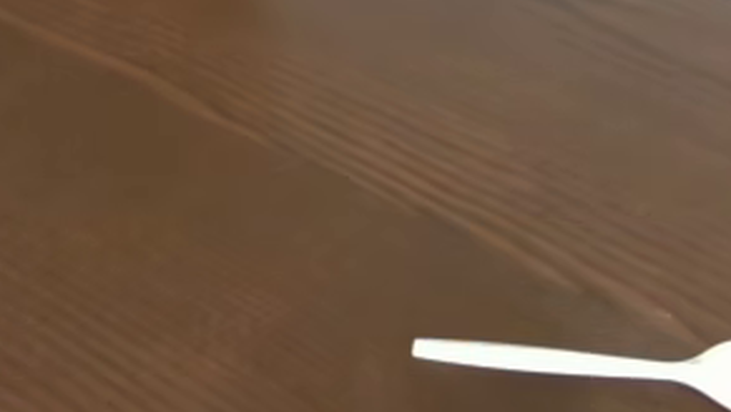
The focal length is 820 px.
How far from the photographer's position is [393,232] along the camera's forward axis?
35.7cm

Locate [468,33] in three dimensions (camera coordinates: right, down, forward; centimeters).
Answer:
(6.4, -10.5, 49.4)

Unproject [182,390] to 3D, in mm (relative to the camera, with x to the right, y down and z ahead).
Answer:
(-60, 62, 293)

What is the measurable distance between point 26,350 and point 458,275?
0.158m

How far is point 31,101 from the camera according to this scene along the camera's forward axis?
0.415 metres

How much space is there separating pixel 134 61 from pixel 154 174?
9.5 centimetres

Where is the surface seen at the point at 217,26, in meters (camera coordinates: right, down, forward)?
(-0.081, -0.102, 0.481)

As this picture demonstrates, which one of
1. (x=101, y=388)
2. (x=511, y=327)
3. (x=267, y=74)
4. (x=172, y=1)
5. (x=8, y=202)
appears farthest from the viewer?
(x=172, y=1)

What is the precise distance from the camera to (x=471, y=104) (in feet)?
1.429

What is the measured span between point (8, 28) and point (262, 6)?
5.22 inches

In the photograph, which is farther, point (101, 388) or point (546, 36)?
point (546, 36)

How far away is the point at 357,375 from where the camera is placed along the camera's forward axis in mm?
299

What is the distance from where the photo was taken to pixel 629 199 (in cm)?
38.1

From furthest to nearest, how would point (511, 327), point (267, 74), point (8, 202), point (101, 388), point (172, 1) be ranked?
point (172, 1) > point (267, 74) > point (8, 202) > point (511, 327) > point (101, 388)

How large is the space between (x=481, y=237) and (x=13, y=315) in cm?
18.0

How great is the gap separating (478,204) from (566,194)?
4.5 cm

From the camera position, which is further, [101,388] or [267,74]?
[267,74]

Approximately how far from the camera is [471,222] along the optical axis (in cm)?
36.3

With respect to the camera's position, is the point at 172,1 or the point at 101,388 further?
the point at 172,1

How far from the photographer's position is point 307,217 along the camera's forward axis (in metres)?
0.361

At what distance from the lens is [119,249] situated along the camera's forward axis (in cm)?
34.3

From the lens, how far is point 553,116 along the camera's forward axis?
430 millimetres

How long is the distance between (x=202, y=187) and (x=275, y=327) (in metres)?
0.087
